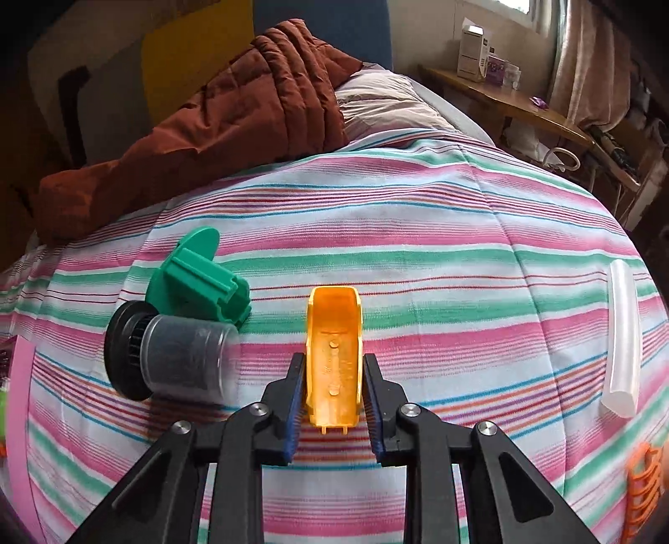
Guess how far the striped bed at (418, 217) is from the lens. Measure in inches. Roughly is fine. 7
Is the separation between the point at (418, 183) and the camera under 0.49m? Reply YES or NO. YES.
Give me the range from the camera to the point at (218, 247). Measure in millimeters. 170
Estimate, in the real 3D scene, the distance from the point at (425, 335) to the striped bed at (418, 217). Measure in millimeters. 96
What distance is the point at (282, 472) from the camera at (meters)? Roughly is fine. 0.10
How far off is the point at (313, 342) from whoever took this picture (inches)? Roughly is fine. 5
